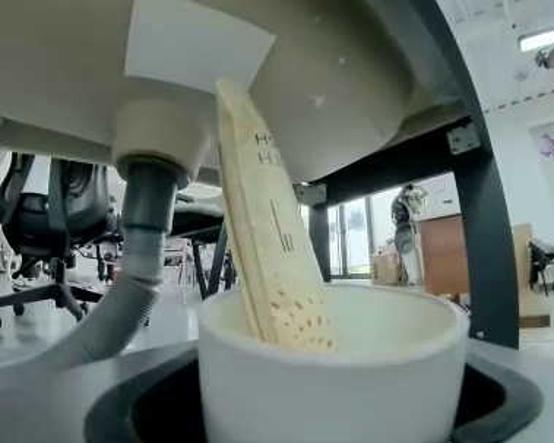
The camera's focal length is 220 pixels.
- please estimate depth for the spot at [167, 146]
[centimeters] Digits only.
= 15.9
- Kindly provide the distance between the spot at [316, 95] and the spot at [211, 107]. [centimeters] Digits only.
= 8.1
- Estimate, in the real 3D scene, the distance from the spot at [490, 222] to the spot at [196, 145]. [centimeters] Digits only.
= 35.0
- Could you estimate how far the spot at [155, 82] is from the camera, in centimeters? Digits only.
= 13.1
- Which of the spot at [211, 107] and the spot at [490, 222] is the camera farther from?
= spot at [490, 222]
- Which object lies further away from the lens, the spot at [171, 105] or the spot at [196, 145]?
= spot at [196, 145]
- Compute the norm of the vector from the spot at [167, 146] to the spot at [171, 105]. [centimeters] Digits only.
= 3.0
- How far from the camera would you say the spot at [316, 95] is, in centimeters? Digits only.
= 16.2
